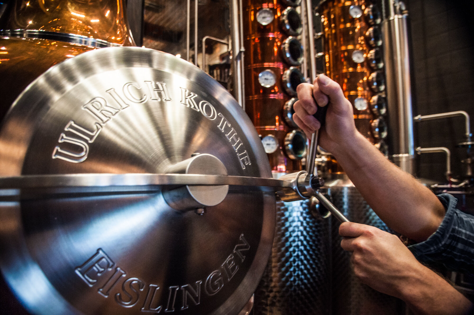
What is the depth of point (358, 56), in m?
2.994
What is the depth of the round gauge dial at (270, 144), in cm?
194.9
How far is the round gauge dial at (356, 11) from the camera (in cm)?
304.3
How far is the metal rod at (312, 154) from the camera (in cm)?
79.2
